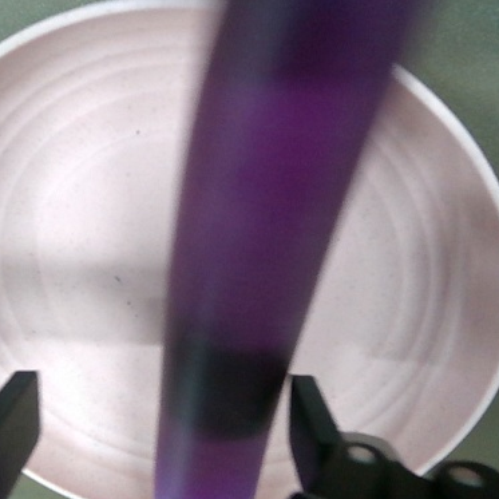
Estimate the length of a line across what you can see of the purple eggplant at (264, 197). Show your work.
Physical size ≈ 4.8 cm
Endpoints: (185, 170), (337, 222)
Apparent size = √((337 − 185)² + (222 − 170)²) = 161 px
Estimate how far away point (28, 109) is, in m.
0.157
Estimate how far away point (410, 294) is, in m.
0.172
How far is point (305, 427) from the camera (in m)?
0.130
